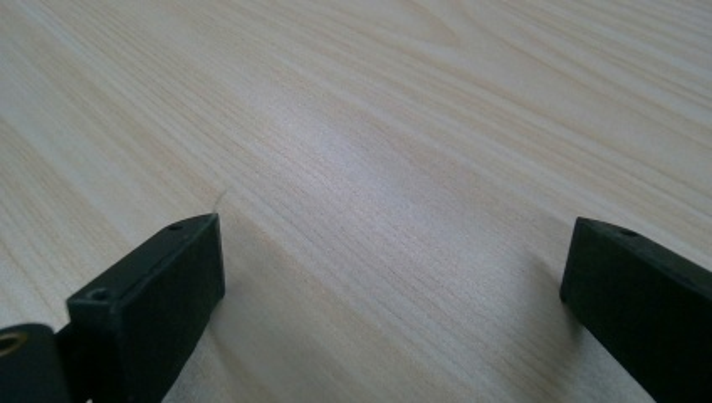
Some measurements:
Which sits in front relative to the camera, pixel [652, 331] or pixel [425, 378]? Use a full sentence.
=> Pixel [652, 331] and pixel [425, 378] differ in depth, and the closer of them is pixel [652, 331].
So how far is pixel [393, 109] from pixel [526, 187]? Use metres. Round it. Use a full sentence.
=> The estimated distance from pixel [526, 187] to pixel [393, 109] is 0.05 meters.
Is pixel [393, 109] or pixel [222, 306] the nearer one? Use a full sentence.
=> When pixel [393, 109] and pixel [222, 306] are compared by distance to the camera, the closer is pixel [222, 306].
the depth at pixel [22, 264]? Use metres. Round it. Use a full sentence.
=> The range from the camera to pixel [22, 264] is 0.10 meters.
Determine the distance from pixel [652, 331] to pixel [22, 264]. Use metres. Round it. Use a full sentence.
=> A string stretched from pixel [652, 331] to pixel [22, 264] would measure 0.15 meters.
